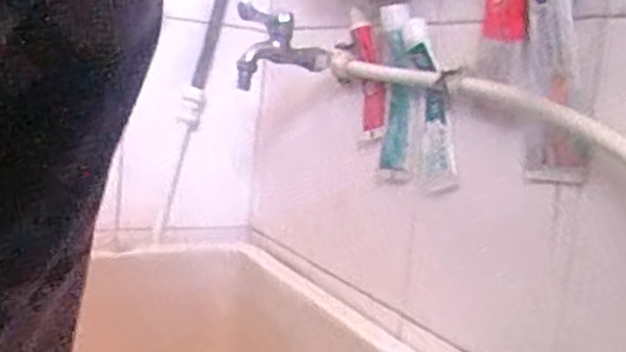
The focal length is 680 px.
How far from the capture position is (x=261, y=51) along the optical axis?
0.760 metres

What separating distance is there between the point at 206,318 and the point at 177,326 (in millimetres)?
64

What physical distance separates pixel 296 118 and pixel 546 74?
0.439 meters

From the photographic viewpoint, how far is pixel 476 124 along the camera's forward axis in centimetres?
60.2

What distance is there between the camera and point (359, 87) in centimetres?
78.1

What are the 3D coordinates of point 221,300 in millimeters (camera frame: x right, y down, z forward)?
(-139, 189, 1049)

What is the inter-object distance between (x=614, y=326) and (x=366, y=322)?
0.315 meters

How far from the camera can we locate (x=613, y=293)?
0.491 meters

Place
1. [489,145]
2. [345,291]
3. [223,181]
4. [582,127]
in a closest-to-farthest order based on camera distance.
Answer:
[582,127]
[489,145]
[345,291]
[223,181]

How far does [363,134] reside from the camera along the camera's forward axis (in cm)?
77.0

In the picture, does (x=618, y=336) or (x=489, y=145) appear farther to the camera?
(x=489, y=145)

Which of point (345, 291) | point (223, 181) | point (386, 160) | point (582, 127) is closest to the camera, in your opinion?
point (582, 127)

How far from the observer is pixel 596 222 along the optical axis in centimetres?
49.3

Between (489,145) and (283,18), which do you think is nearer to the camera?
(489,145)

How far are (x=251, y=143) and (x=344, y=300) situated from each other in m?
0.304

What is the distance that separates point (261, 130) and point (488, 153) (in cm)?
45.5

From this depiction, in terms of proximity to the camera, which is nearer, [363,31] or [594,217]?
[594,217]

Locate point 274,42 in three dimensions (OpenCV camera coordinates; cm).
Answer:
(-4.2, -14.5, 74.2)

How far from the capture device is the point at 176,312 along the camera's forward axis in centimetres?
110.4

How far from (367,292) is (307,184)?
0.598ft

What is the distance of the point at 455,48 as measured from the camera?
618 mm

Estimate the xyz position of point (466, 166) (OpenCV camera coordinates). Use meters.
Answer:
(0.140, -0.009, 0.619)

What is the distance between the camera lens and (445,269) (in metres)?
0.647
